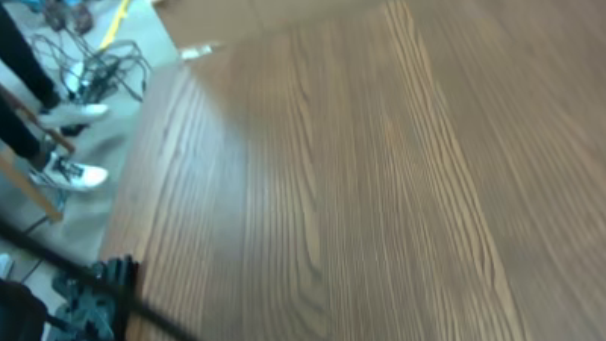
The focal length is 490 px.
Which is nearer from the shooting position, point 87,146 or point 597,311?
point 597,311

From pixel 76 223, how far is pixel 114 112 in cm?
69.4

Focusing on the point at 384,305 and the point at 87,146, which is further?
the point at 87,146

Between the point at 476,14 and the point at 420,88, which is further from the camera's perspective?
the point at 476,14

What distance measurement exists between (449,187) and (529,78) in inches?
7.21

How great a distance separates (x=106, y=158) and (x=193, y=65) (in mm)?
1541

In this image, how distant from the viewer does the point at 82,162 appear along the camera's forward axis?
7.268ft

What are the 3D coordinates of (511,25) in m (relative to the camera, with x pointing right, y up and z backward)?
(0.273, 0.190, -0.634)

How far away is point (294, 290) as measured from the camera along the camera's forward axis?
46.2cm

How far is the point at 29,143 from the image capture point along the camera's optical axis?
190.5 centimetres

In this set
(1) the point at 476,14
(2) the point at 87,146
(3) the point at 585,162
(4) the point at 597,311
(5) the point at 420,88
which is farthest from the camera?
(2) the point at 87,146

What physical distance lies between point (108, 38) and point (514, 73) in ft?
10.00

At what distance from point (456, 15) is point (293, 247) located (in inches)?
16.30

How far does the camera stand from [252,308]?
464mm

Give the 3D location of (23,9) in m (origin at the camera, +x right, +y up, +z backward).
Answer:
(-1.780, 1.022, -3.278)

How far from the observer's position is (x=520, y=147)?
49.5 centimetres

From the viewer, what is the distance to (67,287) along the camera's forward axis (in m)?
0.52

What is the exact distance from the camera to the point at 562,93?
527mm

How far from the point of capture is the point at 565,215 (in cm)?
42.7

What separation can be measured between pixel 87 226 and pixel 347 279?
5.535 ft

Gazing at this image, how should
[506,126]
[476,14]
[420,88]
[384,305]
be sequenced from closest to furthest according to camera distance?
[384,305]
[506,126]
[420,88]
[476,14]

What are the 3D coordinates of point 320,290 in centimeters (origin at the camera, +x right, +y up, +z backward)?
(1.7, -11.2, -45.4)

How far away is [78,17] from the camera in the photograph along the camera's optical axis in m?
3.35
